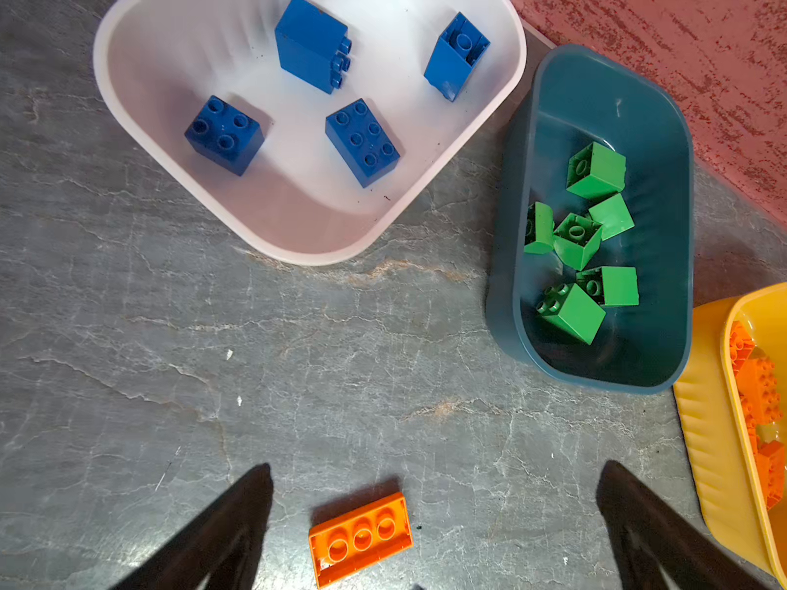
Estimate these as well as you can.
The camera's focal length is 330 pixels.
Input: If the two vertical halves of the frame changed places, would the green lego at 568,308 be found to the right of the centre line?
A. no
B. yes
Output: A
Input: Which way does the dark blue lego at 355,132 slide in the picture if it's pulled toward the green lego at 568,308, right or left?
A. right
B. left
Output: A
